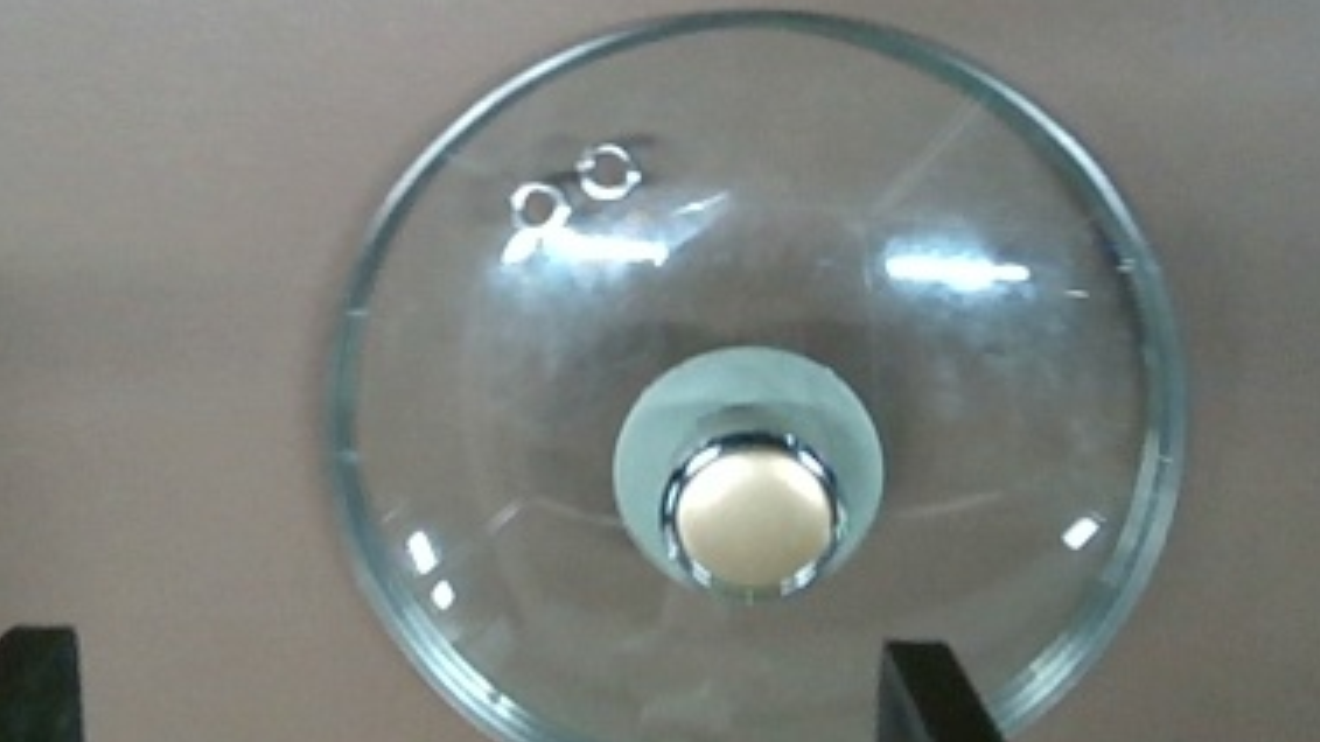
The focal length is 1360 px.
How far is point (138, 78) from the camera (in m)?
0.380
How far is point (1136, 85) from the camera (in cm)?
36.5
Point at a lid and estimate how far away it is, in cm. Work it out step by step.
Position in the image: (488, 397)
Edge pixels: (327, 409), (1185, 409)
Size in the image = 1185 - 327 = 858 px
Physical size ≈ 24.5 cm
Depth = focal length · physical size / size in the image = 1360 · 24.5 / 858 = 38.8 cm
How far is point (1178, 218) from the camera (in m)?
0.373
